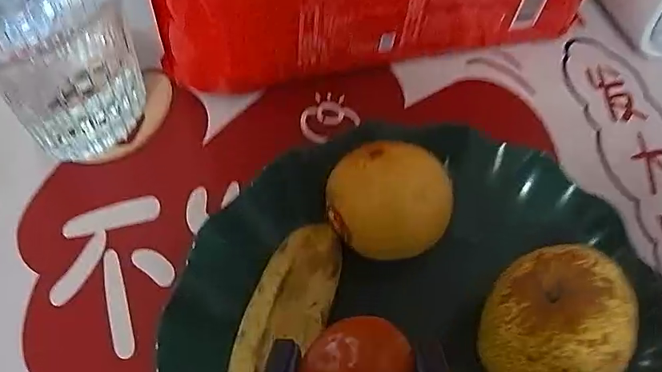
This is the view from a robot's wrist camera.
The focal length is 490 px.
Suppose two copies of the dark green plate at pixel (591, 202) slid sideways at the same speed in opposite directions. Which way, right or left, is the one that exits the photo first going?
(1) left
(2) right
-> 2
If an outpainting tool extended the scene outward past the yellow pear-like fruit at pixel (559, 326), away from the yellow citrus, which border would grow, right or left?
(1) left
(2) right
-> 2
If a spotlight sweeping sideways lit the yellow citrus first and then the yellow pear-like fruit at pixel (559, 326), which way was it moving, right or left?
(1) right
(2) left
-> 1
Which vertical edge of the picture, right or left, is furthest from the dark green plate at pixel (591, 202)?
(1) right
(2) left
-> 2
